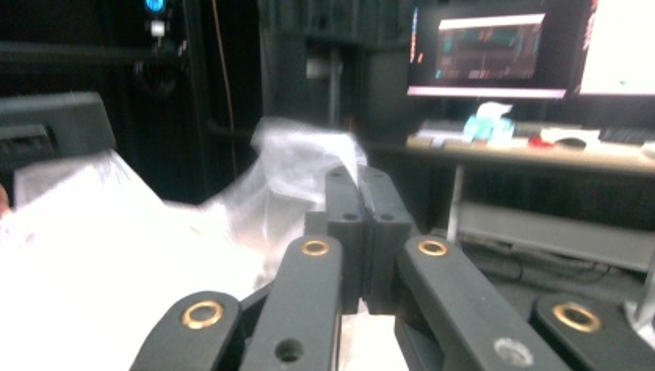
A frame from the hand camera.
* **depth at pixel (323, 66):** 1.99 m
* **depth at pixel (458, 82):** 1.45 m
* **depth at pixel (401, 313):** 0.08 m
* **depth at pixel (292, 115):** 1.60 m
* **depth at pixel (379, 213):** 0.08 m
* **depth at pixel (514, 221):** 1.54 m
